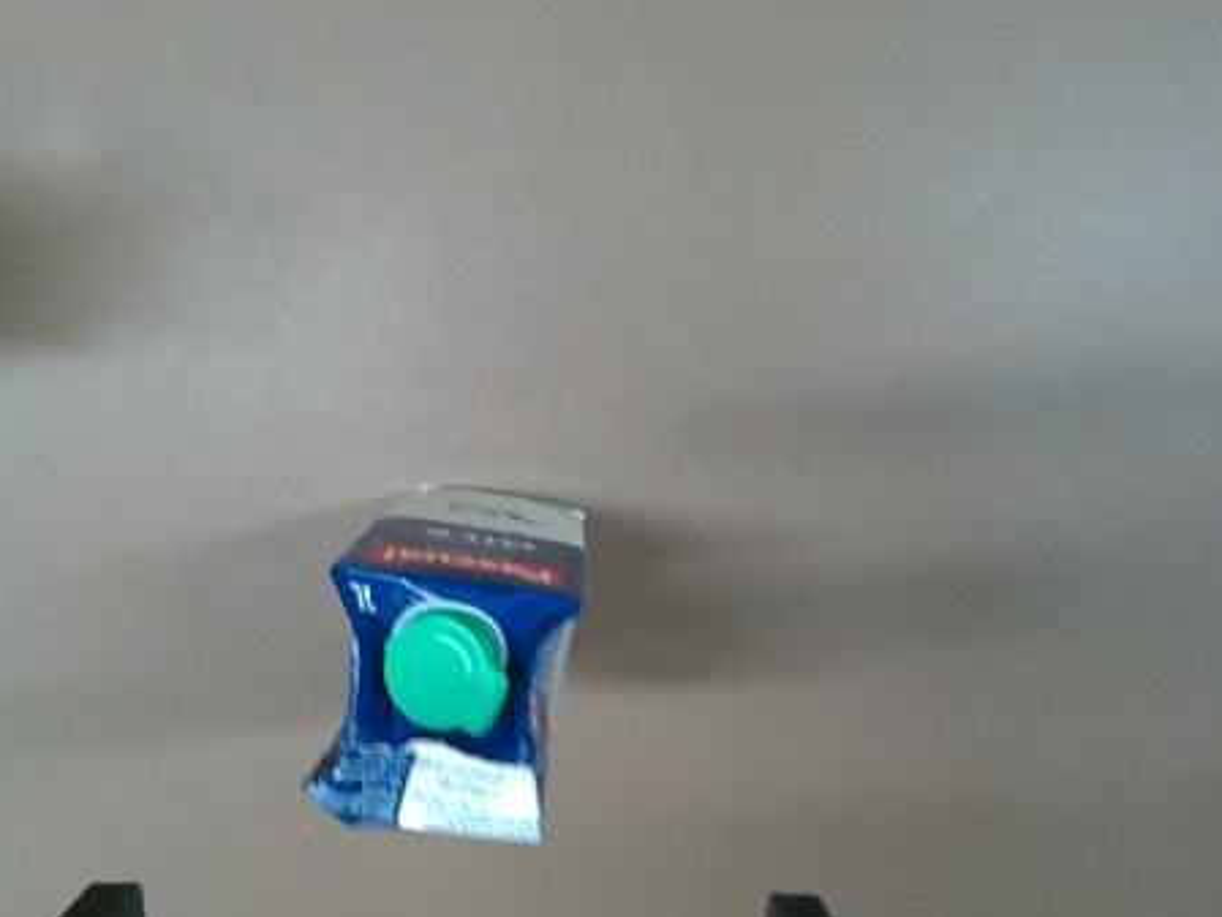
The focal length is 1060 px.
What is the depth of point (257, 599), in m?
0.490
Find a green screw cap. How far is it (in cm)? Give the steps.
Pixel: (444, 662)
Opposite edges: (446, 608), (446, 730)
Size in the image = 730 − 608 = 122 px
True size ≈ 3.3 cm
Distance from the camera = focal length × true size ÷ size in the image = 1060 × 3.3 ÷ 122 = 28.7 cm
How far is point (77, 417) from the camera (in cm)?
47.8
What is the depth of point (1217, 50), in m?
0.431
